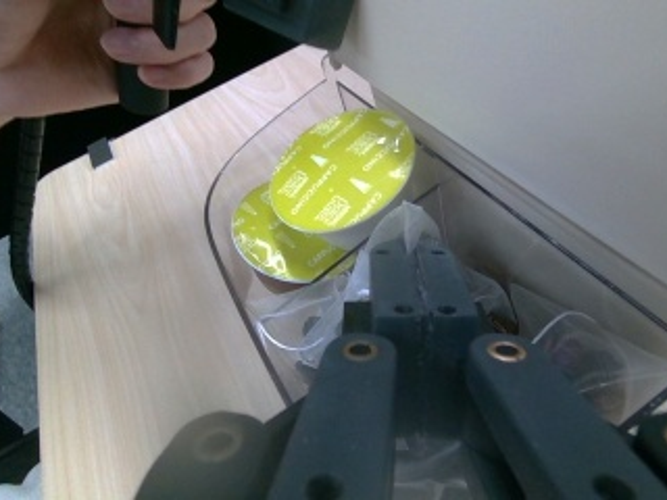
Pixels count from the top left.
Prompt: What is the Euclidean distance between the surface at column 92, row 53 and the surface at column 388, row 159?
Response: 16.3 centimetres.

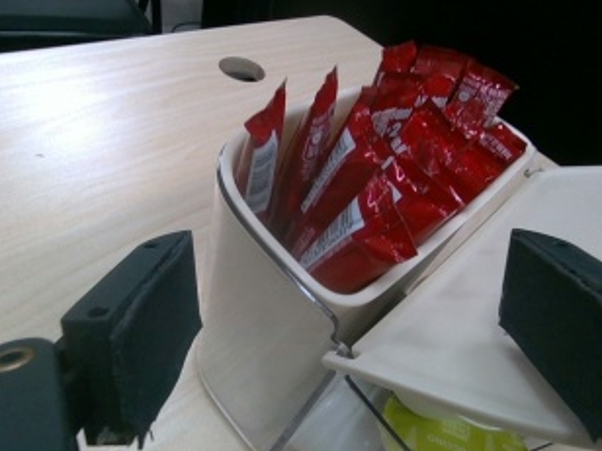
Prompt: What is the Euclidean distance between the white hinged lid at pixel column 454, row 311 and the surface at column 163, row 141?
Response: 28.1 centimetres.

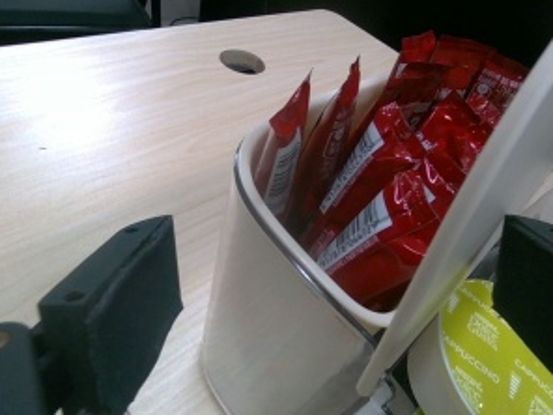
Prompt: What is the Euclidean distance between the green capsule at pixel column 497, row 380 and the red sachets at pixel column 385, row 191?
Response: 6.4 centimetres.

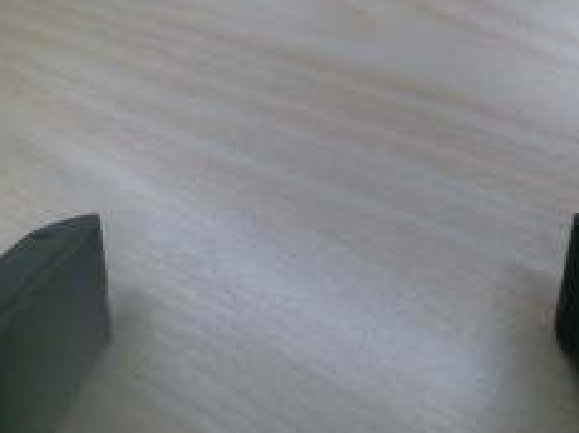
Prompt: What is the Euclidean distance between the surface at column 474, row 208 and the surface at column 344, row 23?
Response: 6.3 centimetres.

